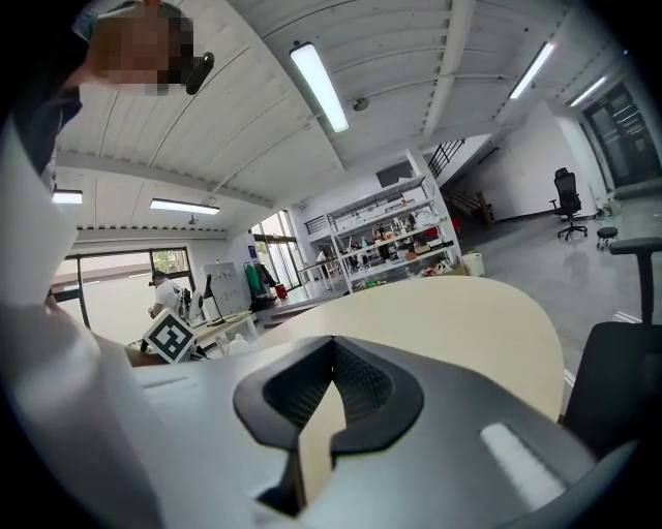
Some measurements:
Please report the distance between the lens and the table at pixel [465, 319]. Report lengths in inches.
12.4
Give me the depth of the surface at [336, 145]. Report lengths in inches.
89.3
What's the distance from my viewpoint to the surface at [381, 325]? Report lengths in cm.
49.0
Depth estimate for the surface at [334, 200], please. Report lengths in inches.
231.8
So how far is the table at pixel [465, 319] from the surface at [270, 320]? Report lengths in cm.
404.9
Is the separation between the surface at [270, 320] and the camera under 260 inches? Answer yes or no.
yes
